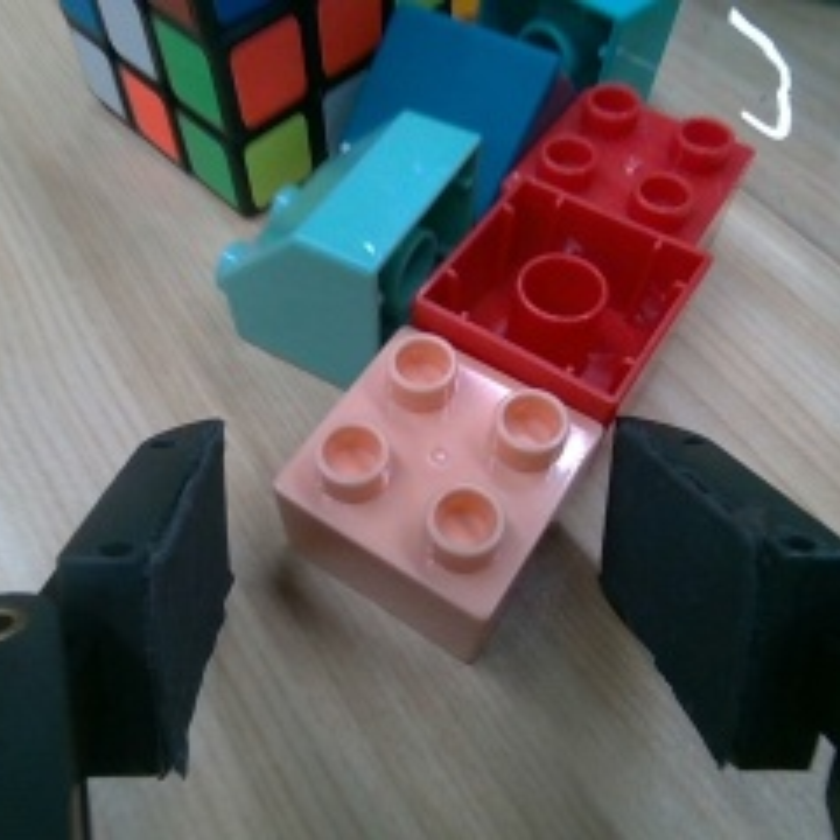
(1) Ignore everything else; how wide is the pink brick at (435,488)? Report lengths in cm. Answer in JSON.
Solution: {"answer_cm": 3.0}
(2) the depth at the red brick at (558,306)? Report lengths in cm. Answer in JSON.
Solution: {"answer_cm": 11.6}
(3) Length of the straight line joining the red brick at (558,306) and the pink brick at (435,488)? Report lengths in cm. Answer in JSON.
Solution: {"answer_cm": 3.8}
